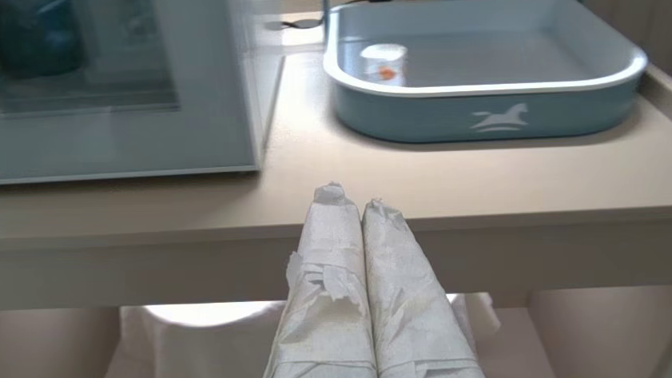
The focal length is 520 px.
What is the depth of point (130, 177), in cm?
51.1
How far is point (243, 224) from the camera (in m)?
0.46
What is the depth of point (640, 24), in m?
0.99
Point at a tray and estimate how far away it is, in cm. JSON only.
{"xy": [523, 69], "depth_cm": 68.1}
